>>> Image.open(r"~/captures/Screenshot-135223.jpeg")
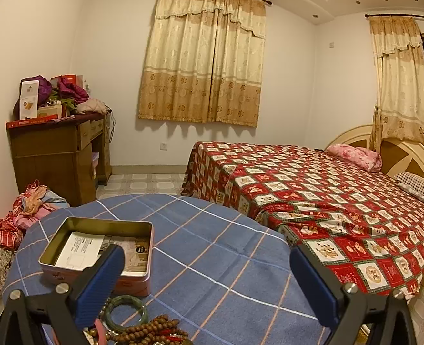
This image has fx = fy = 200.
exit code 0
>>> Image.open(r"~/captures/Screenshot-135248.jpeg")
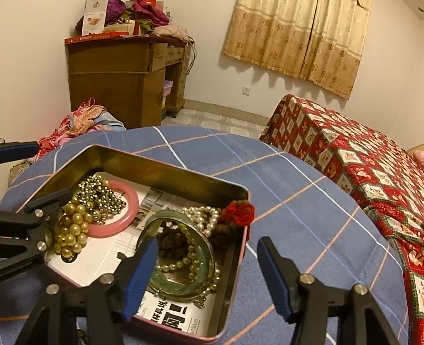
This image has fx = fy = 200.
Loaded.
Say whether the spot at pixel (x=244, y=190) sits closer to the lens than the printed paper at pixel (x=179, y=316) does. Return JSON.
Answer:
{"result": false}
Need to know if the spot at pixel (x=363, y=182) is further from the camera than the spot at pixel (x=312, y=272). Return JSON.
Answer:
{"result": true}
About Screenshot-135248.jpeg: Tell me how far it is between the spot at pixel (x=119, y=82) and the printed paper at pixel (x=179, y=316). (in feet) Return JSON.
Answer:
{"result_ft": 4}
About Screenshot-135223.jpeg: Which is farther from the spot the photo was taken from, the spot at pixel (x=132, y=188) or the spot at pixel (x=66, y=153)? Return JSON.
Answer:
{"result": "spot at pixel (x=132, y=188)"}
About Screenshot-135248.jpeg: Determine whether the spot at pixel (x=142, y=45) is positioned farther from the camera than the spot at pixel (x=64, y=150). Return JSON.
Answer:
{"result": true}
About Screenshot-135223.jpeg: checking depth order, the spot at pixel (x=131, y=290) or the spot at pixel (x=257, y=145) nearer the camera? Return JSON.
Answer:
{"result": "spot at pixel (x=131, y=290)"}
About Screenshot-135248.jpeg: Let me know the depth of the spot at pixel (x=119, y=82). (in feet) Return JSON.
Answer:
{"result_ft": 3}
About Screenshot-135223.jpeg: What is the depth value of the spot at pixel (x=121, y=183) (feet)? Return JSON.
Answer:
{"result_ft": 7}
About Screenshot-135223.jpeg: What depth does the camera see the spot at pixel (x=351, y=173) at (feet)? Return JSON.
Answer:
{"result_ft": 4}
